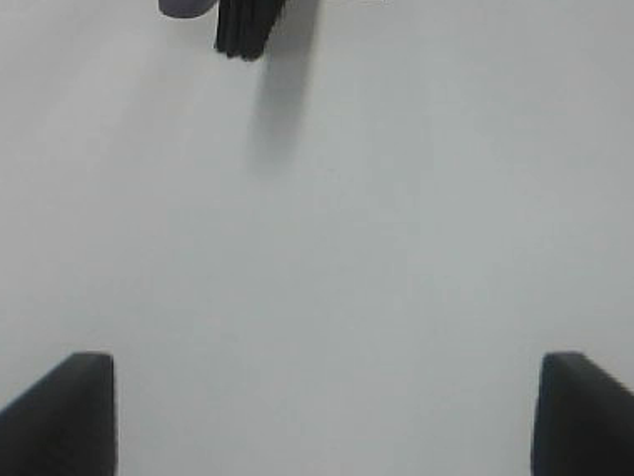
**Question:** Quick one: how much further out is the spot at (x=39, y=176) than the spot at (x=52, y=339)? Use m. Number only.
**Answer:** 0.077

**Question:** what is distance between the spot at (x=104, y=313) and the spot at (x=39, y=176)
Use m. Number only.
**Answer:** 0.115

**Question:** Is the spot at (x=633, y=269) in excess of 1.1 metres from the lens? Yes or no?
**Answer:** No.

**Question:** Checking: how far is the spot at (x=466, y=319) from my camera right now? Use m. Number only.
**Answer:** 0.435

